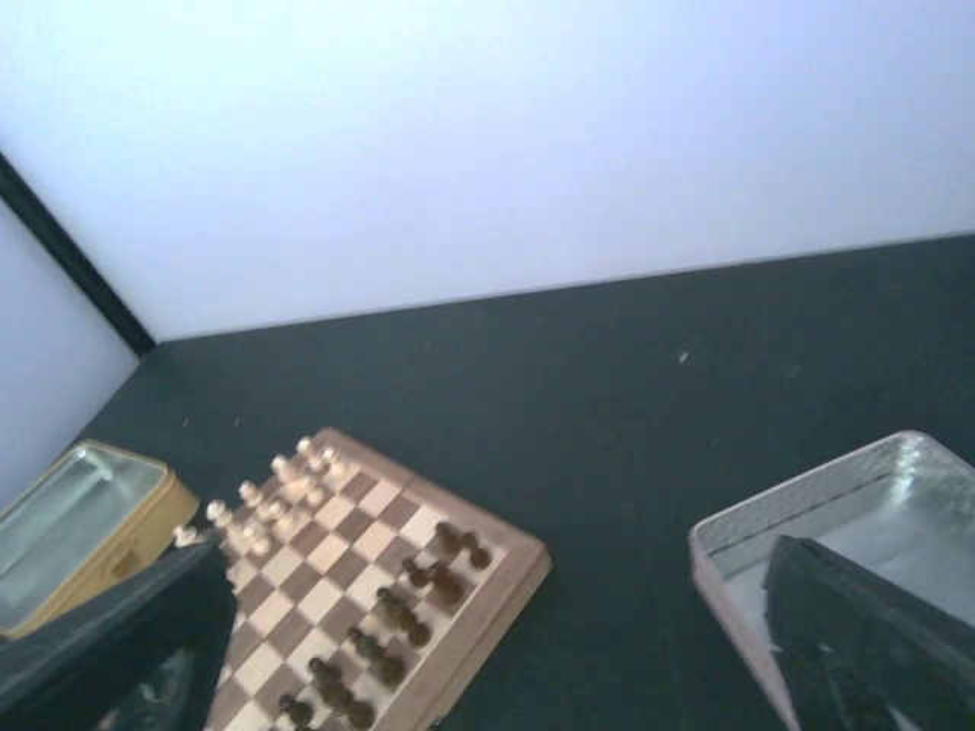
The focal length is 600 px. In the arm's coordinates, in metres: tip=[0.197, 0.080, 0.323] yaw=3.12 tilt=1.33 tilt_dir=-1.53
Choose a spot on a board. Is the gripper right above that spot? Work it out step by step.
Board: at (302, 593)
Spot straight below the gripper: below the image
Gap right in the image ≈ -0.240 m
Gap up in the image ≈ 0.191 m
Image right, in the arm's axes = (cos(yaw), sin(yaw)) = (cos(3.12), sin(3.12)) = (-1.000, 0.022)
Image up, in the arm's axes = (-sin(yaw), cos(yaw)) = (-0.022, -1.000)
Move = gap right × image right + gap up × image up = -0.240 × (-1.000, 0.022) + 0.191 × (-0.022, -1.000) = (0.236, -0.196) m
Target = tip + move = (0.197, 0.080) + (0.236, -0.196) = (0.433, -0.116) m
Distance to move = √(0.236² + (-0.196)²) = 0.307 m
Lined up (within 0.02 m)? 0.307 ≥ 0.02, so no
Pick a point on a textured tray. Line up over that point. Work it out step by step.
Textured tray: at (891, 506)
Spot straight below the gripper: below the image
Gap right in the image ≈ 0.197 m
Gap up in the image ≈ 0.200 m
Image right, in the arm's axes = (cos(yaw), sin(yaw)) = (cos(3.12), sin(3.12)) = (-1.000, 0.022)
Image up, in the arm's axes = (-sin(yaw), cos(yaw)) = (-0.022, -1.000)
Move = gap right × image right + gap up × image up = 0.197 × (-1.000, 0.022) + 0.200 × (-0.022, -1.000) = (-0.201, -0.196) m
Target = tip + move = (0.197, 0.080) + (-0.201, -0.196) = (-0.004, -0.116) m
Distance to move = √((-0.201)² + (-0.196)²) = 0.281 m
Lined up already (within 0.02 m)? 0.281 ≥ 0.02, so no
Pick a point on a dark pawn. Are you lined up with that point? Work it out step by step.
Dark pawn: at (296, 708)
Spot straight below the gripper: below the image
Gap right in the image ≈ -0.220 m
Gap up in the image ≈ 0.103 m
Image right, in the arm's axes = (cos(yaw), sin(yaw)) = (cos(3.12), sin(3.12)) = (-1.000, 0.022)
Image up, in the arm's axes = (-sin(yaw), cos(yaw)) = (-0.022, -1.000)
Move = gap right × image right + gap up × image up = -0.220 × (-1.000, 0.022) + 0.103 × (-0.022, -1.000) = (0.218, -0.108) m
Target = tip + move = (0.197, 0.080) + (0.218, -0.108) = (0.415, -0.028) m
Distance to move = √(0.218² + (-0.108)²) = 0.243 m
Lined up (within 0.02 m)? 0.243 ≥ 0.02, so no
